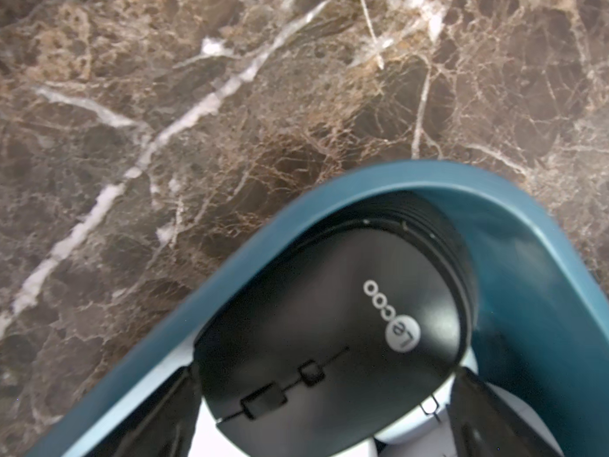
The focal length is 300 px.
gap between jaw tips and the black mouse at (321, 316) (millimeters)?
29
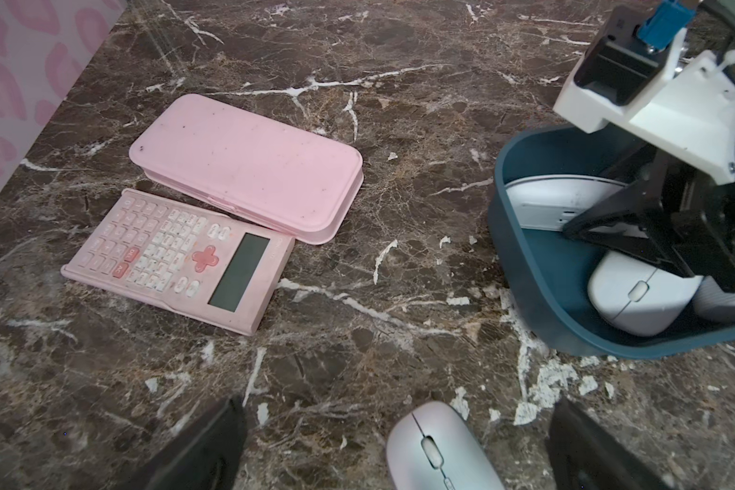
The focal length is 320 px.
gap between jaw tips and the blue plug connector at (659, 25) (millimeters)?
192
